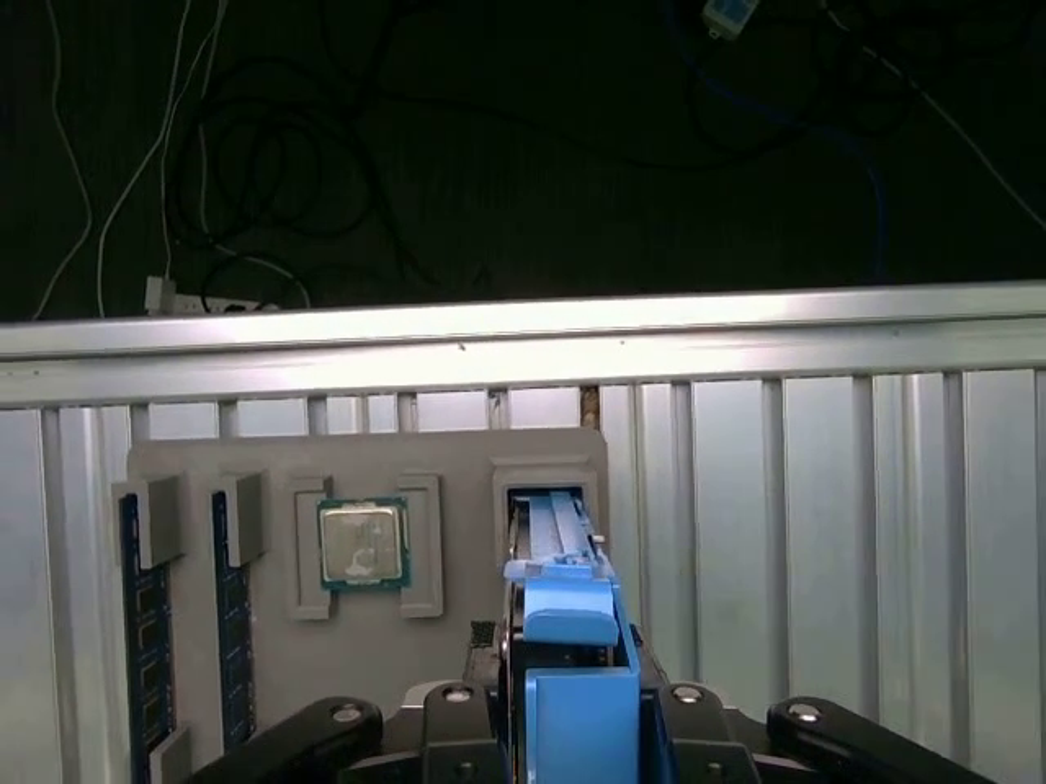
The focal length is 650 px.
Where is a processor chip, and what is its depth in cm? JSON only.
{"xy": [362, 531], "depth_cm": 26.6}
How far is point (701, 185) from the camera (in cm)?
112.4
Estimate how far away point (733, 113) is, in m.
1.120
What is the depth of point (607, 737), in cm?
11.3
